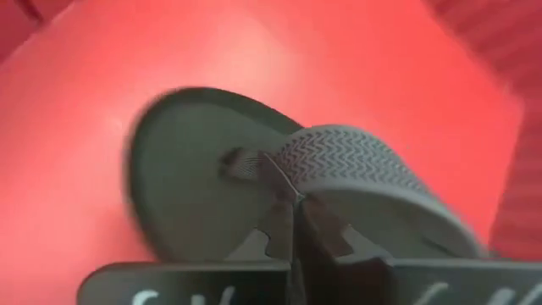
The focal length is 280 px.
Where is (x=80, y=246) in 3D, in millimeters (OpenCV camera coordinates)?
(-108, 53, 156)

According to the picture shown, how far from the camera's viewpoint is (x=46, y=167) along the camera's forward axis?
155 mm

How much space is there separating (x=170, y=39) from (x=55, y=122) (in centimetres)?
8.8

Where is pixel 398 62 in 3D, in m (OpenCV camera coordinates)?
(0.125, -0.088, 0.263)

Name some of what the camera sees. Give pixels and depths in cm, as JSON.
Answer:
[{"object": "black wide-strap slide", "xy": [356, 173], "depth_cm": 10.3}, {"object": "flip-flop", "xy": [183, 169], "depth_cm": 16.8}]

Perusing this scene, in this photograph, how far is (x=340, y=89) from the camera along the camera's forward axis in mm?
234

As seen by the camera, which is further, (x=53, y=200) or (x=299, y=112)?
(x=299, y=112)

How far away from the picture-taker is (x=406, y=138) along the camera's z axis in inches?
9.77

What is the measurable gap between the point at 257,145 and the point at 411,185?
0.300 feet

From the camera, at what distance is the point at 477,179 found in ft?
0.867

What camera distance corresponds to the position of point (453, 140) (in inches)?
10.52

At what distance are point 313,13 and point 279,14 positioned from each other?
0.033m

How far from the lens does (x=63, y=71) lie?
0.539ft

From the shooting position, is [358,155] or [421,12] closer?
[358,155]

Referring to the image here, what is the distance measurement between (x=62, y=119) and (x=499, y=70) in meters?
0.421

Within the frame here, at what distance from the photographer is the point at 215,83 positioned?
0.643 ft

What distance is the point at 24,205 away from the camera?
149 millimetres
